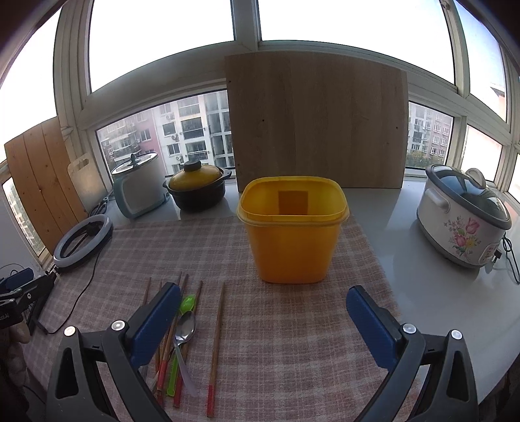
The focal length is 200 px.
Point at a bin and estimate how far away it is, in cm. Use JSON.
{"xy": [293, 217], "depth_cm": 22.4}
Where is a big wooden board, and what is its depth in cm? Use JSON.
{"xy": [322, 115], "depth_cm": 46.5}
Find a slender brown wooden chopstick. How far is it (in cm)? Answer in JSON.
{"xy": [219, 321], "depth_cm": 26.9}
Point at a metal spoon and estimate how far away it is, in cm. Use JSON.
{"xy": [185, 330], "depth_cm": 24.9}
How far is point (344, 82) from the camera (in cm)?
40.9
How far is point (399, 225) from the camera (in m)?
0.413
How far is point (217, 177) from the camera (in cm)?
50.6
